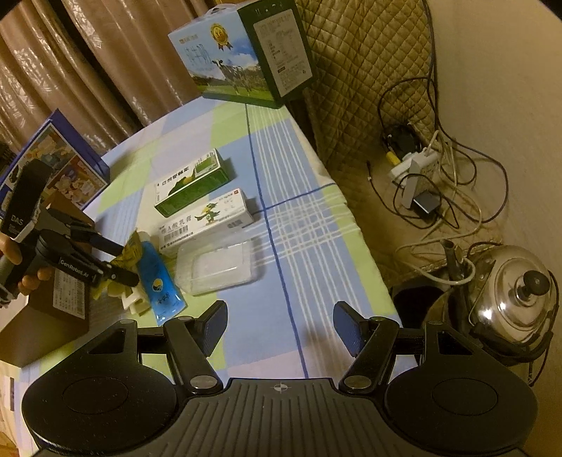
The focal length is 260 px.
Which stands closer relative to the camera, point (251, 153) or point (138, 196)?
point (251, 153)

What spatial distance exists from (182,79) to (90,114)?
64.7 centimetres

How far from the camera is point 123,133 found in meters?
1.373

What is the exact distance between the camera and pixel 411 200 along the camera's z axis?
58.7cm

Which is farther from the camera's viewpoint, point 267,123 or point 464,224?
point 464,224

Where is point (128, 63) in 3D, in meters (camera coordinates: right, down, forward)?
(-0.875, -1.028, 1.061)

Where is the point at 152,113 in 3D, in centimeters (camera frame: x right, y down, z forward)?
(-80.1, -80.8, 136.2)

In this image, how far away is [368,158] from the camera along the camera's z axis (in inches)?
28.63

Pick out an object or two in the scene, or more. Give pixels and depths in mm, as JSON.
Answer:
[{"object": "checked tablecloth", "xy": [298, 218], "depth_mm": 303}]

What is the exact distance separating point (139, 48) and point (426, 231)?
63.20 inches

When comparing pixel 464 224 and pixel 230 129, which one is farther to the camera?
pixel 464 224

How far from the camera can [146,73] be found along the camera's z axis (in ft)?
3.812

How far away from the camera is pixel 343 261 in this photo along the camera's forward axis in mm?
259

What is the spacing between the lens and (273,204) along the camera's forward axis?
325mm

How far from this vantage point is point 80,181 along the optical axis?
460 millimetres

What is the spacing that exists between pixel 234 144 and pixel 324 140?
0.343m

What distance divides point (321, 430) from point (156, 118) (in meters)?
1.774

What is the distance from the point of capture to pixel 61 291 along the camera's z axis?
0.292 meters
